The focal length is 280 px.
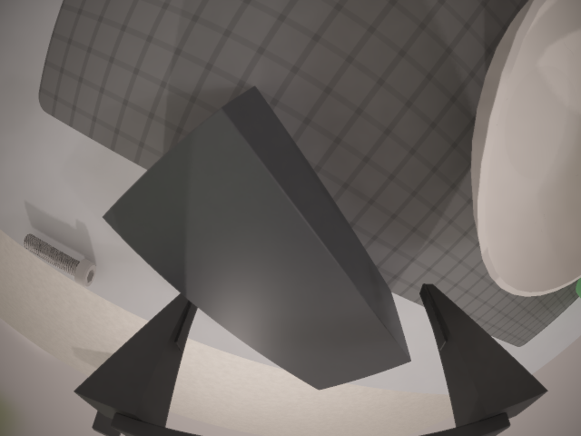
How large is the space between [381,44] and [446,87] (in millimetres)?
34

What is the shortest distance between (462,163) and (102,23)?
7.09 inches

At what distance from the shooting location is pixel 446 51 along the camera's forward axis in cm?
8.7

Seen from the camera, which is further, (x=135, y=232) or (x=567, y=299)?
(x=567, y=299)

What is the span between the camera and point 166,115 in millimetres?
108

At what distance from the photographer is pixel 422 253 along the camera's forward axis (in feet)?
0.473

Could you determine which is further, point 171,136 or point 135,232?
point 171,136

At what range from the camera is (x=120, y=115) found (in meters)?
0.107

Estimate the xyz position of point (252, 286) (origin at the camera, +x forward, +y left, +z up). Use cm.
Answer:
(8.8, 1.2, -2.2)

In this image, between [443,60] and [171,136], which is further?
[171,136]

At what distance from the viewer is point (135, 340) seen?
0.089 m

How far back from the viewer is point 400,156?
0.115 m

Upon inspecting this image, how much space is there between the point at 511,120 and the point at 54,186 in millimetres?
252

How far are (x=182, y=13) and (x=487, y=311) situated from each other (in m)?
0.272

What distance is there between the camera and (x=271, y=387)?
227.5 centimetres

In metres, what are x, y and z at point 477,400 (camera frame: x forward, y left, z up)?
(0.060, -0.058, -0.057)

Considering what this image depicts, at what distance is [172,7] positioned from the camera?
0.082 metres
